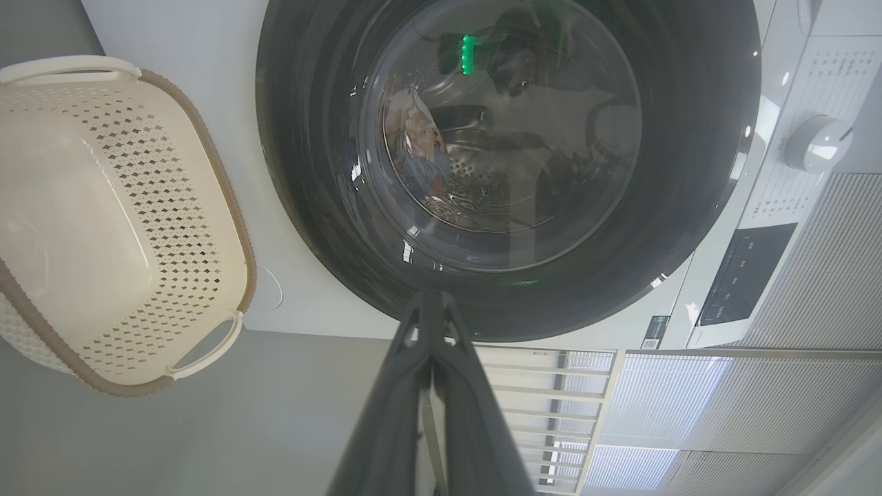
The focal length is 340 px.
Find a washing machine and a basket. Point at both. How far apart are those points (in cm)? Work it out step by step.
Washing machine: at (549, 157), depth ≈ 37.6 cm
Basket: at (127, 259), depth ≈ 41.2 cm
Difference across the image ≈ 53.3 cm
Depth difference = 41.2 - 37.6 = 3.6 cm
Total distance = √(difference across the image² + depth difference²) = √(53.3² + 3.6²) = 53.4 cm
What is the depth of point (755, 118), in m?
0.28
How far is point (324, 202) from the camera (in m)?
0.37
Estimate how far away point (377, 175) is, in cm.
40.3
